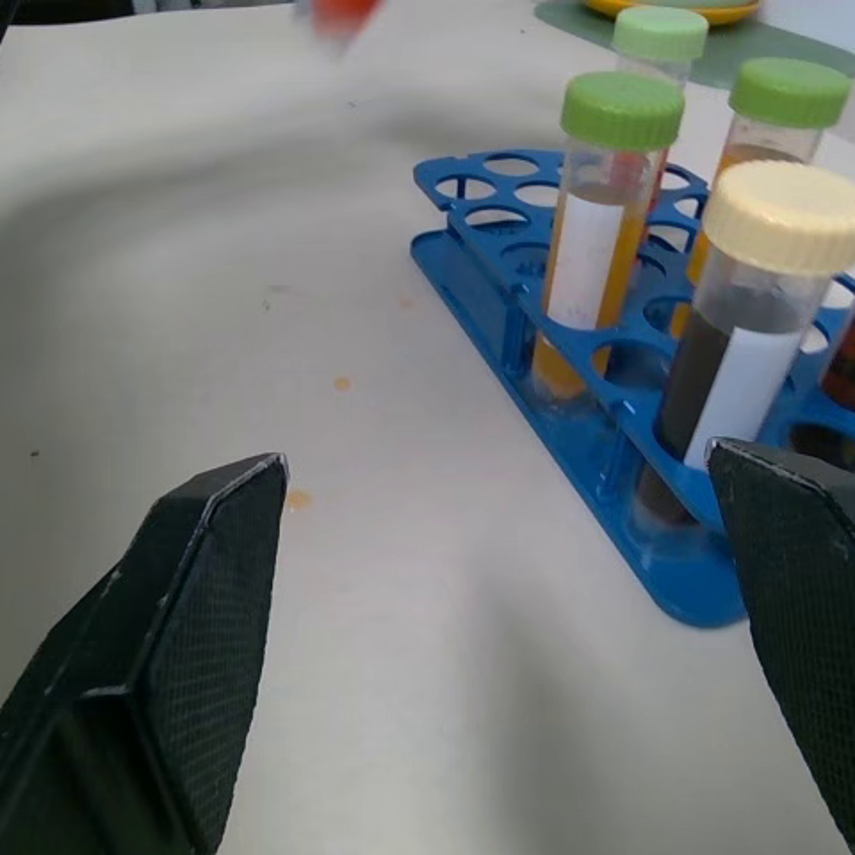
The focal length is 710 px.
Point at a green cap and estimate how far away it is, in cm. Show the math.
Position in the image: (789, 93)
Edge pixels: (738, 80), (844, 106)
Size in pixels = √((844 − 738)² + (106 − 80)²) = 109 px
Physical size ≈ 3.4 cm
Depth = focal length × physical size / size in pixels = 710 × 3.4 / 109 = 22.1 cm
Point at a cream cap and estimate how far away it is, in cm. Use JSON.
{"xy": [786, 218], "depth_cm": 15.3}
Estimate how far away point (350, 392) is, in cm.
27.9
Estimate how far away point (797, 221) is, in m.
0.152
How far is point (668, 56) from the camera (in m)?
0.270
